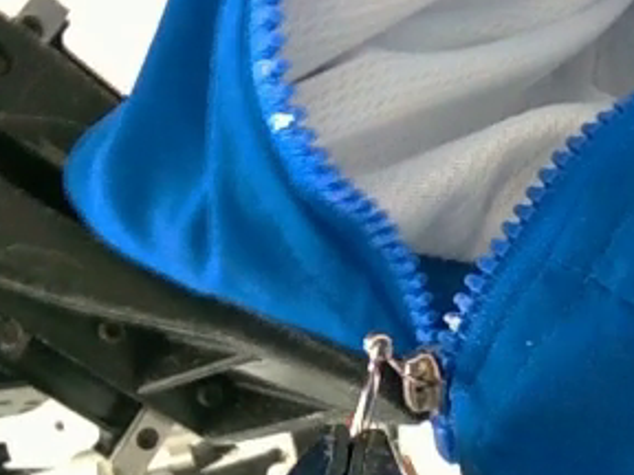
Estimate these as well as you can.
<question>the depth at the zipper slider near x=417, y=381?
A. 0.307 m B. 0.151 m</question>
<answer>B</answer>
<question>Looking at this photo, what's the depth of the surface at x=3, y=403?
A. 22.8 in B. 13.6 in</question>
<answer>B</answer>
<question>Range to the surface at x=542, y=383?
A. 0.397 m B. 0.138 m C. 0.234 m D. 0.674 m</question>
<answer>B</answer>
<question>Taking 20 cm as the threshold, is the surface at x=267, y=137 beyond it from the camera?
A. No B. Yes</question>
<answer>A</answer>
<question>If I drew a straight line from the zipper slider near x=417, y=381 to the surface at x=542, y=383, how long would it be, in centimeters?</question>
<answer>2.4 cm</answer>
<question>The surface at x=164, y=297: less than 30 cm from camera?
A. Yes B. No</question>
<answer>A</answer>
